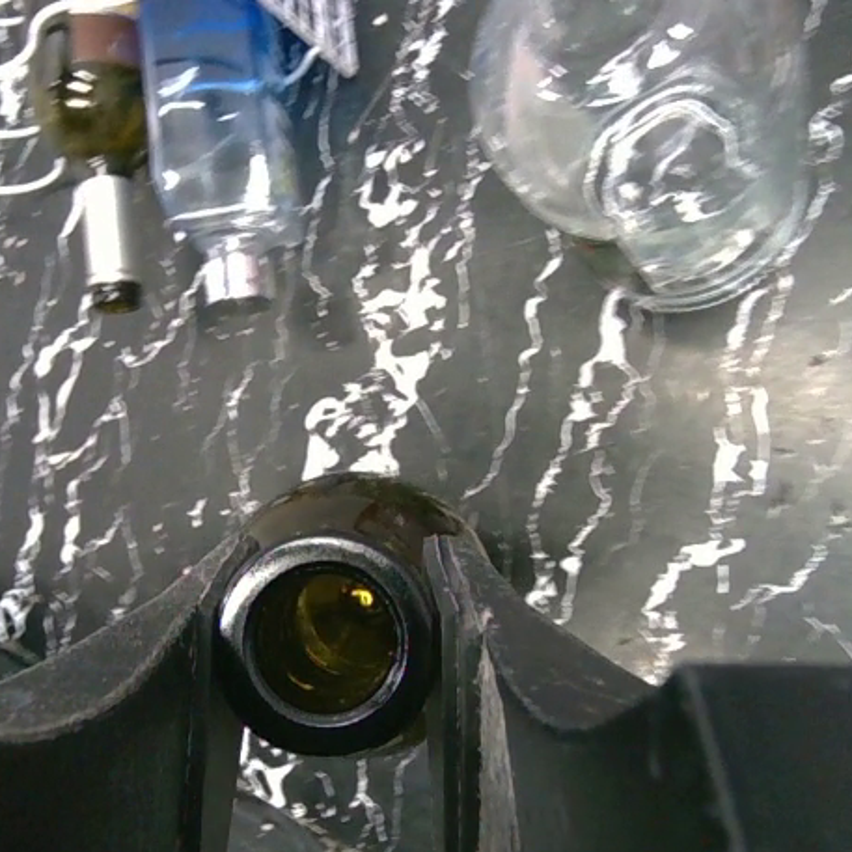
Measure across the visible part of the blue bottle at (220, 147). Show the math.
Physical size: about 6.7 cm
Edge pixels: (151, 157), (290, 138)
Apparent size = sqrt((290 - 151)^2 + (157 - 138)^2) = 140 px
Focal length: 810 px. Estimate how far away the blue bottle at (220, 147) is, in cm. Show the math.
Depth = focal length * physical size / apparent size = 810 * 6.7 / 140 = 38.8 cm
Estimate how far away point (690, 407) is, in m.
0.342
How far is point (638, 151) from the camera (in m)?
0.216
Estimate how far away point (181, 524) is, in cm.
46.5
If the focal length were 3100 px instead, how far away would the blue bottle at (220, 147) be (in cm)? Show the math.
Depth = focal length * physical size / apparent size = 3100 * 6.7 / 140 = 148.4 cm
